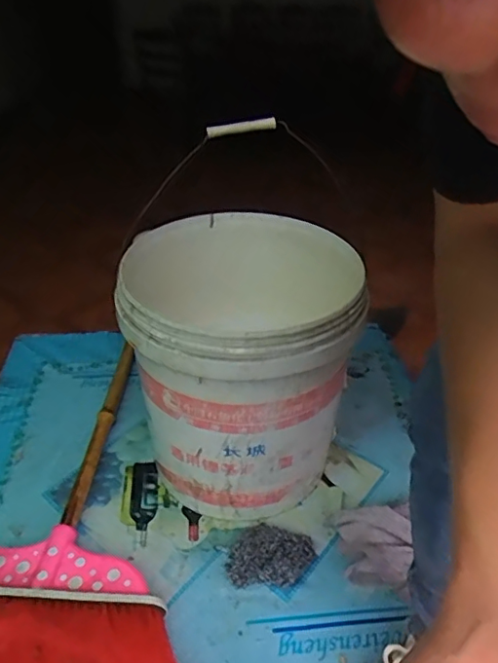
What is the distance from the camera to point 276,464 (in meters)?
0.680

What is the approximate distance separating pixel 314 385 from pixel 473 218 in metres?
0.358

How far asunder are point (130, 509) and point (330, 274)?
1.414ft

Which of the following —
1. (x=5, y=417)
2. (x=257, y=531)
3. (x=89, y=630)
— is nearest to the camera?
(x=89, y=630)

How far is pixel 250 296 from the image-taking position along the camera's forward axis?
79.0cm

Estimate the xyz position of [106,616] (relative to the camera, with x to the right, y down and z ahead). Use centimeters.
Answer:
(-15.4, 30.9, 58.8)

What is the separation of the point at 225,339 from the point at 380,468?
1.325 ft

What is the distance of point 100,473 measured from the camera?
78.8 centimetres

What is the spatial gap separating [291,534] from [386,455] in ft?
0.737

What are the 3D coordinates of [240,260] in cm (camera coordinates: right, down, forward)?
(-1.2, -10.2, 78.2)

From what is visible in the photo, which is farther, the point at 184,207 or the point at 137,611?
the point at 184,207

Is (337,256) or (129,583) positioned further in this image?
(337,256)

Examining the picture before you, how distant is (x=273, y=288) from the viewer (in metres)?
0.788

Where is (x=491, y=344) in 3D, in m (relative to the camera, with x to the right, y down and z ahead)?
(0.123, 0.006, 0.274)

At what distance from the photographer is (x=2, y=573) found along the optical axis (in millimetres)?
637

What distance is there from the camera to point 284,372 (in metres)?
0.561

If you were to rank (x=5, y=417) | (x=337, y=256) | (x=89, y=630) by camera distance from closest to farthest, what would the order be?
(x=89, y=630), (x=337, y=256), (x=5, y=417)

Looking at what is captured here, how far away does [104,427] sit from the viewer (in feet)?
2.734

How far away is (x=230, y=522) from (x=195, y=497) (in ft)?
0.203

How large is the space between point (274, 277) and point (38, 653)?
0.532 meters

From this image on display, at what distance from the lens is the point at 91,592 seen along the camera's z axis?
61.7 centimetres

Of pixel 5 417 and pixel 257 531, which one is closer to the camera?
pixel 257 531

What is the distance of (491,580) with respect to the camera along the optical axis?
0.671 ft
